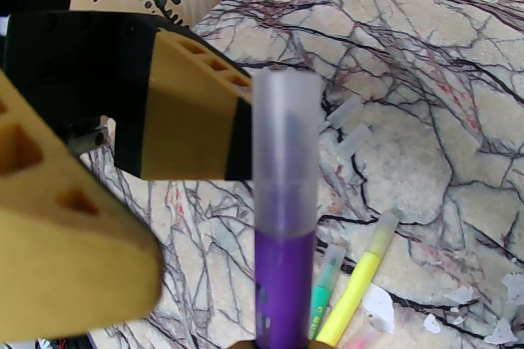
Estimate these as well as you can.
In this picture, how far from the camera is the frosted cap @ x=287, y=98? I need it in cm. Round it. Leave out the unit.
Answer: 7
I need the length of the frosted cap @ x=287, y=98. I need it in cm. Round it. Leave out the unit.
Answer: 3
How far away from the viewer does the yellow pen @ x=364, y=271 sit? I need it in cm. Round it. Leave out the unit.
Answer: 25
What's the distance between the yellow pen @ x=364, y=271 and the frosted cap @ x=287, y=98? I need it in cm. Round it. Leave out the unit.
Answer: 21
